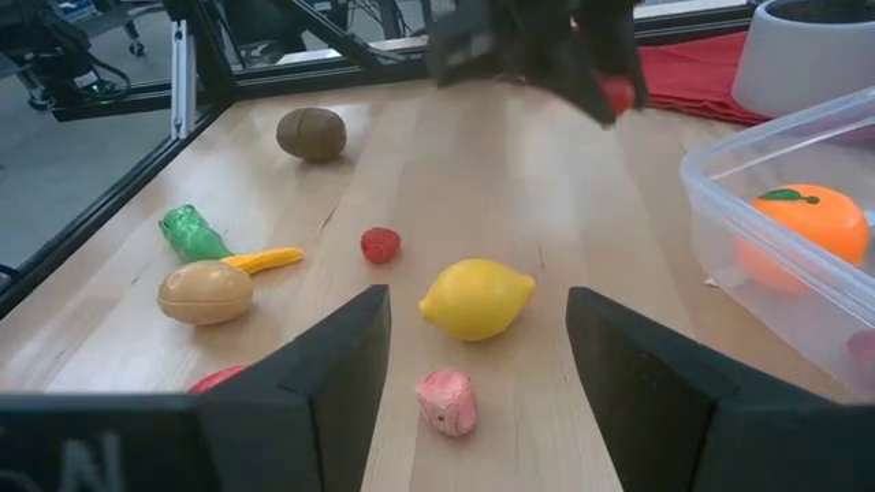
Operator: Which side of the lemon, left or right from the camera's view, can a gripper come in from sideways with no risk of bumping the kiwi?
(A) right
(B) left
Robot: A
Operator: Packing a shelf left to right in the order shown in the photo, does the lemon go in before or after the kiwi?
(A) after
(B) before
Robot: A
